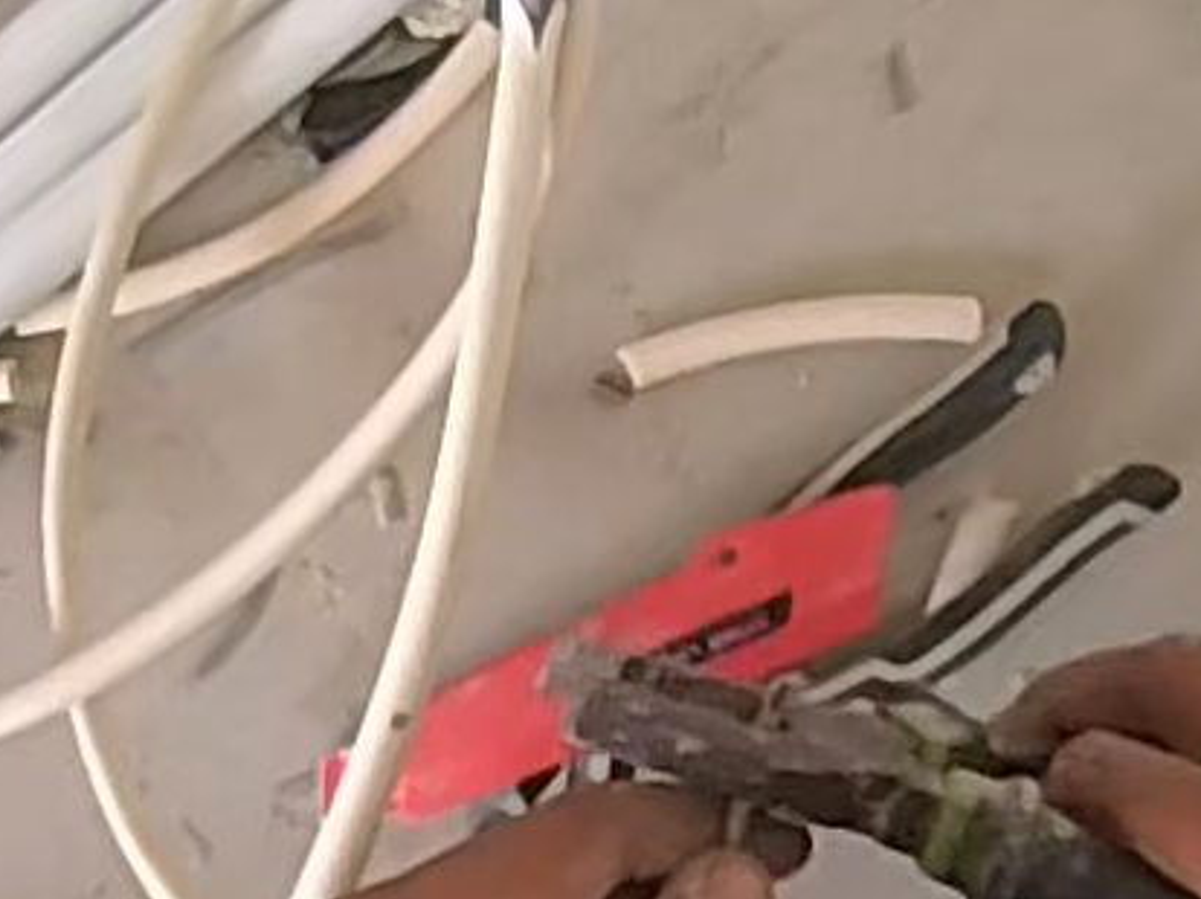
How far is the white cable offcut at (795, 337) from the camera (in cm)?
49.2
